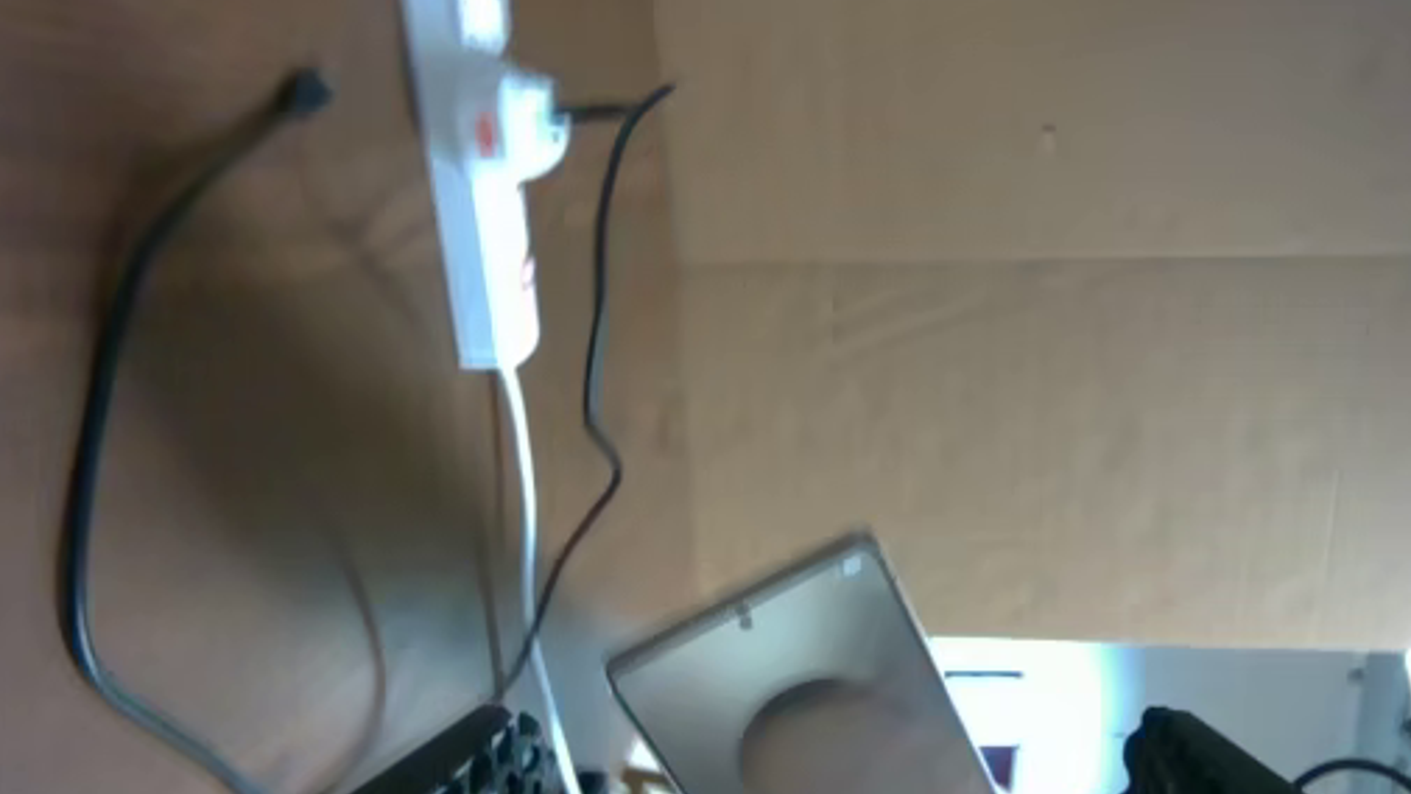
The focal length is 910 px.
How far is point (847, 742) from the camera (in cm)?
24.5
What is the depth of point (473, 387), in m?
0.51
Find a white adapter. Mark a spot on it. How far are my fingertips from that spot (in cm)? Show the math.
Where the fingertips would meet: pixel (831, 760), depth ≈ 9.5 cm
White adapter: pixel (493, 124), depth ≈ 43.0 cm
Forward = object depth - fingertip depth = 43.0 - 9.5 = 33.5 cm
Right of the fingertips ≈ -16.4 cm
Down from the fingertips ≈ -18.3 cm
Distance = √(forward² + right² + down²) = √(33.5² + (-16.4)² + (-18.3)²) = 41.5 cm
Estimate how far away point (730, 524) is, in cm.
99.2
